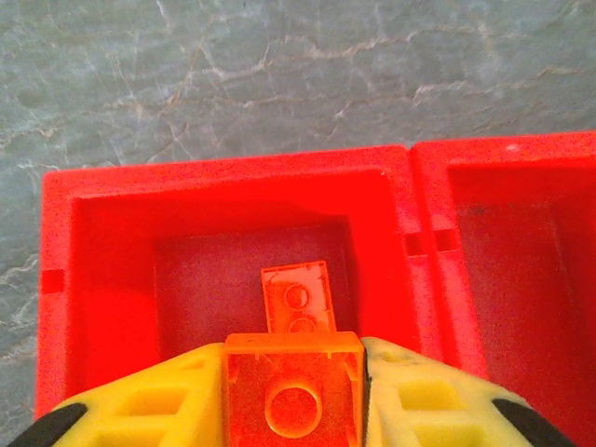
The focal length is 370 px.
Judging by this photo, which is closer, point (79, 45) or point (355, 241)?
point (355, 241)

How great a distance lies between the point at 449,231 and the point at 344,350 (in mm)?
62

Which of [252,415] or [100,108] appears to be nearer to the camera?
[252,415]

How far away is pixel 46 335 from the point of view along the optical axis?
0.104 m

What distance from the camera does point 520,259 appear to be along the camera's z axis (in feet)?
0.653

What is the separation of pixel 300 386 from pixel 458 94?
208 millimetres

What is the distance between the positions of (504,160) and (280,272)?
0.104 metres

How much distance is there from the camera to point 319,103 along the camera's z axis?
0.696 ft

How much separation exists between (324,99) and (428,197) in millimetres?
116

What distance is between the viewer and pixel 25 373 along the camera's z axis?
173 millimetres

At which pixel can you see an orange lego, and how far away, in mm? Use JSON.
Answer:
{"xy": [293, 386], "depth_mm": 76}

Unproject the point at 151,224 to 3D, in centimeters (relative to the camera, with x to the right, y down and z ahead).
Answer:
(-5.7, 0.0, 14.8)

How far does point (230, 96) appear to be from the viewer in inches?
8.24

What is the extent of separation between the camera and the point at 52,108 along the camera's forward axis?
0.201m

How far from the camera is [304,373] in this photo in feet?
0.255

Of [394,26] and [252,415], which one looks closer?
[252,415]

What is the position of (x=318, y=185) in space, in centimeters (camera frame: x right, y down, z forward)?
(0.9, -1.4, 12.9)

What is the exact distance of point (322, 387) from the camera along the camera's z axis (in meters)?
0.078
